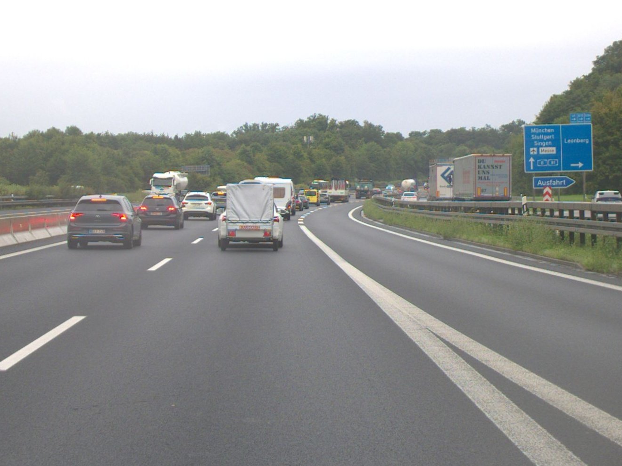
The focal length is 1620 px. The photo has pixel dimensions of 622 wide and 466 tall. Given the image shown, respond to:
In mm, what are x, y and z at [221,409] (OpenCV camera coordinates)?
(-643, 1261, 11600)

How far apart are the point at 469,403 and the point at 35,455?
364cm

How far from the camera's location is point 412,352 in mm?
15777

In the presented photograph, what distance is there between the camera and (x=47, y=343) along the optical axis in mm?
16104

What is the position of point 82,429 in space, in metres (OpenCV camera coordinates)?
(-1.47, 1.26, 10.40)

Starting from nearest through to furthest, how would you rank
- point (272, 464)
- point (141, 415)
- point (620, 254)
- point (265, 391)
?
point (272, 464) < point (141, 415) < point (265, 391) < point (620, 254)

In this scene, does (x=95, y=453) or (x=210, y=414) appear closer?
(x=95, y=453)

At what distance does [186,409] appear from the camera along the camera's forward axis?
1143 cm

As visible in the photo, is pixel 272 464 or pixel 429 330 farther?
pixel 429 330

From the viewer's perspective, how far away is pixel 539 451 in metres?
9.73

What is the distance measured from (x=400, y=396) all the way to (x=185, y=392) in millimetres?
1668

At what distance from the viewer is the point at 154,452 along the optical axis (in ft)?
31.4

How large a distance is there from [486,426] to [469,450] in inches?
37.8

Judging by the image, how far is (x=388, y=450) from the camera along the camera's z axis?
9.65m

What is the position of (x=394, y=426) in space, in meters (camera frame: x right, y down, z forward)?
(0.55, 1.27, 10.67)

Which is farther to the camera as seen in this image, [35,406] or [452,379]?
[452,379]

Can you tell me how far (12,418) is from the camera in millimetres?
10773

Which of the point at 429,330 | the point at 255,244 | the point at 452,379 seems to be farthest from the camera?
the point at 255,244

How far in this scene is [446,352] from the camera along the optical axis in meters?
15.7

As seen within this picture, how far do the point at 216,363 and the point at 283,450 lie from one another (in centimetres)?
480

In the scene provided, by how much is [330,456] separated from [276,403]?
2.33 m

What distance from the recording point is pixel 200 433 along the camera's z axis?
403 inches

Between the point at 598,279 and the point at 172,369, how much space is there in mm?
16699
